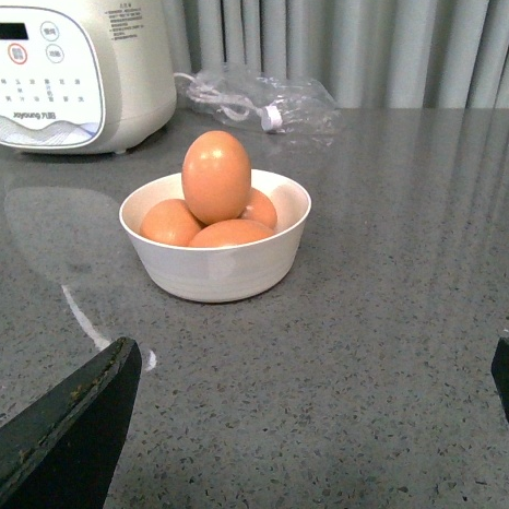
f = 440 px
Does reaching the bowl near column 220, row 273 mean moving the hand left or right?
Left
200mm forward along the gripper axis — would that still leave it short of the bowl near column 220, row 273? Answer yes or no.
No
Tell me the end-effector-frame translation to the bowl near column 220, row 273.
Left 3.7cm, down 5.8cm, forward 12.2cm
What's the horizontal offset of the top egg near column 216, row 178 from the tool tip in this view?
Left 4.1cm
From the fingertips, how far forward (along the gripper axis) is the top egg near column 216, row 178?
About 16.2cm
